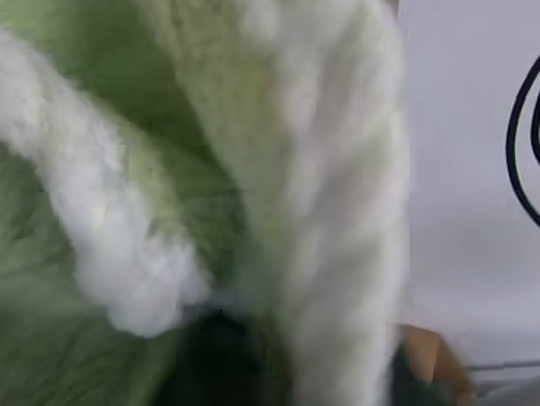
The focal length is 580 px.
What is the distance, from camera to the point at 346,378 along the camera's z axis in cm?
6.5

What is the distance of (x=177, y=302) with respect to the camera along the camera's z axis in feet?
0.252

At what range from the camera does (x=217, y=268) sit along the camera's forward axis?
3.08 inches

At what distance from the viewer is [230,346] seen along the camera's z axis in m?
0.067

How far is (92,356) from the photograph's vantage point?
8.0 cm

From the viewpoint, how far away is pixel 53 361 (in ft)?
0.259
